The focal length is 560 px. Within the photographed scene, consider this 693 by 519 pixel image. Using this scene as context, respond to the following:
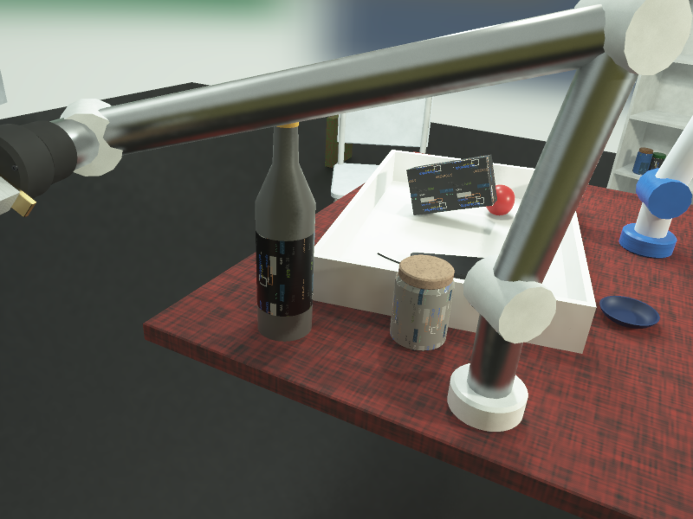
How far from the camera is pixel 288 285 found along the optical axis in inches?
28.37

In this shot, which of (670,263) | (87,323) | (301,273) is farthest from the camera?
(87,323)

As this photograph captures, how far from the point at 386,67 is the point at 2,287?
2.418 meters

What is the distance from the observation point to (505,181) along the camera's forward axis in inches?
50.81

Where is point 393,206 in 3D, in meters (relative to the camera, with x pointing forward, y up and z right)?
(1.215, 0.115, 0.102)

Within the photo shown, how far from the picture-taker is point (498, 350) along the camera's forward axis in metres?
0.598

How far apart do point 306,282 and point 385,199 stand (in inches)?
21.96

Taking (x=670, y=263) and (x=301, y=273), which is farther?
(x=670, y=263)

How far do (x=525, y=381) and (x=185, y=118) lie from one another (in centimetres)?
50.9

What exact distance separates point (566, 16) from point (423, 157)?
835mm

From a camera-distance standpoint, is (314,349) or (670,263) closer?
(314,349)

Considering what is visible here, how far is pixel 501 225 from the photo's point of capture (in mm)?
1153

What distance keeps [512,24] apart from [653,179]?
2.230ft

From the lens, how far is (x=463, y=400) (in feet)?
2.055

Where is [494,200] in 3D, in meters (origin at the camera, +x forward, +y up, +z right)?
(1.101, 0.116, 0.288)

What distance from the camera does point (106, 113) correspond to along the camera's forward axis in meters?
0.582

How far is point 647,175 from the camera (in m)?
1.060

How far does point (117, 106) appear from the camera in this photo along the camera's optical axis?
585 mm

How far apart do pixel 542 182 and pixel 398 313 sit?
0.280 metres

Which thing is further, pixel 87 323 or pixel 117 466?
pixel 87 323

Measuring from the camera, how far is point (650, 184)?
3.369 ft

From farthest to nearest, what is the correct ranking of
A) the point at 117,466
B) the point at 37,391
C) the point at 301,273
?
the point at 37,391, the point at 117,466, the point at 301,273

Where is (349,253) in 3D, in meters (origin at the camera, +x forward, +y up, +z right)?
(0.999, 0.010, 0.005)
